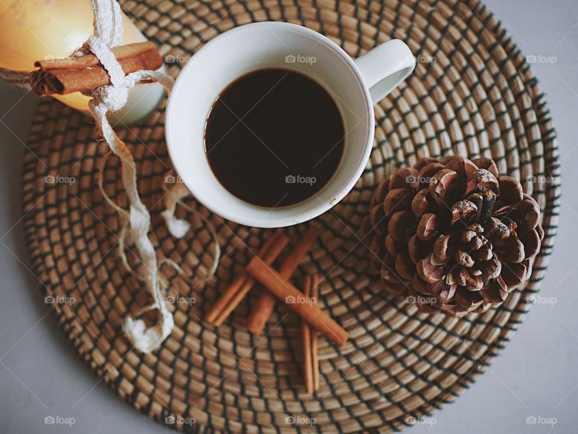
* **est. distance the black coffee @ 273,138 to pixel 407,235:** 7.9 centimetres
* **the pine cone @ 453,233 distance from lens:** 27.4 centimetres
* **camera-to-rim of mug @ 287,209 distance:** 27.6 centimetres
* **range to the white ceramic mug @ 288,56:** 28.4 centimetres
